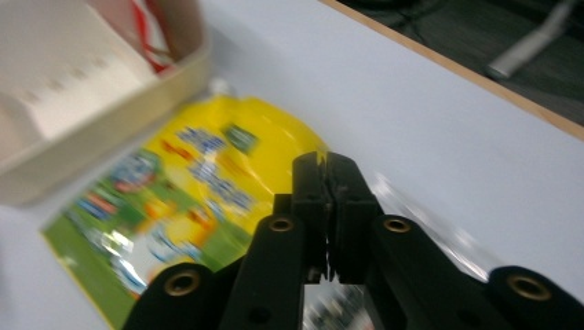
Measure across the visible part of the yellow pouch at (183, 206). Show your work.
Physical span ≈ 20.0 cm
Endpoints: (83, 288), (293, 117)
Span in the image = √((293 - 83)² + (288 - 117)²) = 271 px
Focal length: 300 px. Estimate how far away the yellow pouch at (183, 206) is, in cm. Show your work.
Distance = focal length · physical span / span in the image = 300 · 20.0 / 271 = 22.1 cm
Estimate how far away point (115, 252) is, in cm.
20.4
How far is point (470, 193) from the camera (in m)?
0.238
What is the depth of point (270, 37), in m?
0.358
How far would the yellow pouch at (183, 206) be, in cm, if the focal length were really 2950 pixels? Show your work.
Distance = focal length · physical span / span in the image = 2950 · 20.0 / 271 = 217.7 cm
